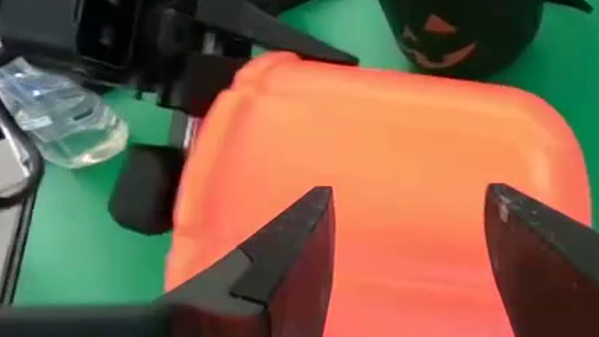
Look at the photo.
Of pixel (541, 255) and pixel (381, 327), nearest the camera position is pixel (541, 255).
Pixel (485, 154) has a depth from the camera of 15.6 cm.
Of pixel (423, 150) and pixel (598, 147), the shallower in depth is pixel (423, 150).
